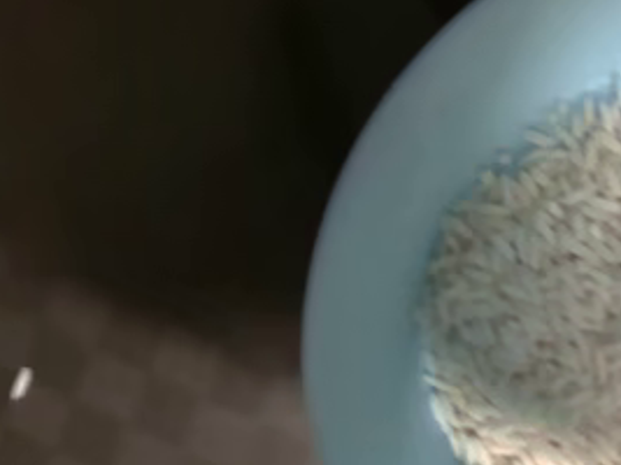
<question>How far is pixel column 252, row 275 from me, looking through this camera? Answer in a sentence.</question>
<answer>The camera sees pixel column 252, row 275 at a depth of 15.1 cm.</answer>
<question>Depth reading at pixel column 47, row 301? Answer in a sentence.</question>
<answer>From the viewpoint of this photo, pixel column 47, row 301 is 16.0 cm away.</answer>
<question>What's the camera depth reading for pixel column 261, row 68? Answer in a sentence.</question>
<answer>Pixel column 261, row 68 sits 14.7 cm from the camera.</answer>
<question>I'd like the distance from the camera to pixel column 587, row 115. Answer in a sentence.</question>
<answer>Relative to the camera, pixel column 587, row 115 sits at a depth of 13.6 cm.</answer>
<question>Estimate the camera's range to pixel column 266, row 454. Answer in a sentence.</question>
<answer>The image puts pixel column 266, row 454 at a depth of 15.4 cm.</answer>
